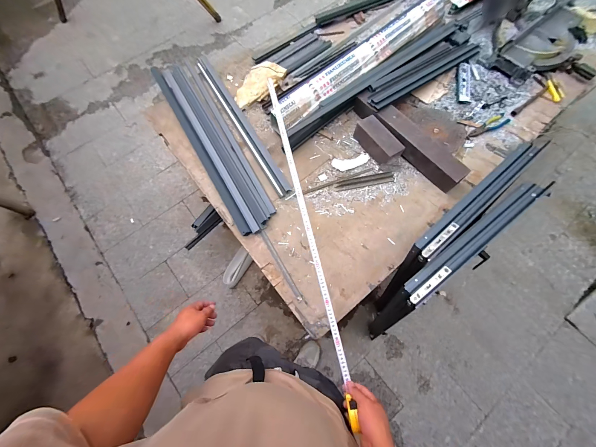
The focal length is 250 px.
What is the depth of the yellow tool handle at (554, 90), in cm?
113.5
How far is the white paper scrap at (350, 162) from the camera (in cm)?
101.5
